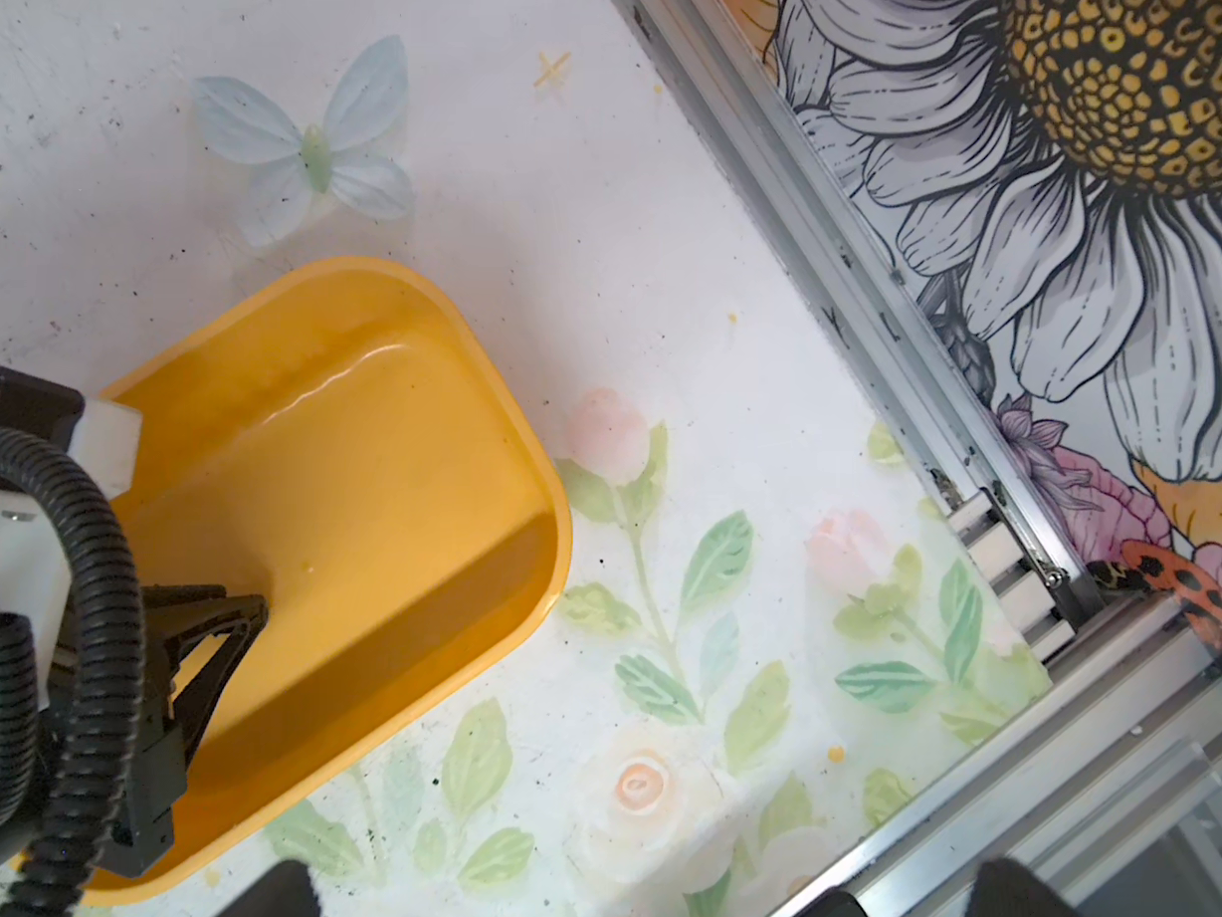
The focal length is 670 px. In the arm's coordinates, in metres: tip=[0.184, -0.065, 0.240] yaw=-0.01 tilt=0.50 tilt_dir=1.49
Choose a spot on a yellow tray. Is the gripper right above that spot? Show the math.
Yellow tray: at (347, 482)
Going straight down, the gripper lands at: (619, 639)
Offset right in the image ≈ -0.131 m
Offset up in the image ≈ 0.074 m
Image right, in the arm's axes = (cos(yaw), sin(yaw)) = (cos(-0.01), sin(-0.01)) = (1.000, -0.010)
Image up, in the arm's axes = (-sin(yaw), cos(yaw)) = (0.010, 1.000)
Move = offset right × image right + offset up × image up = -0.131 × (1.000, -0.010) + 0.074 × (0.010, 1.000) = (-0.130, 0.075) m
Target = tip + move = (0.184, -0.065) + (-0.130, 0.075) = (0.054, 0.010) m
Length of the move = √((-0.130)² + 0.075²) = 0.150 m
Lined up (within 0.02 m)? 0.150 ≥ 0.02, so no
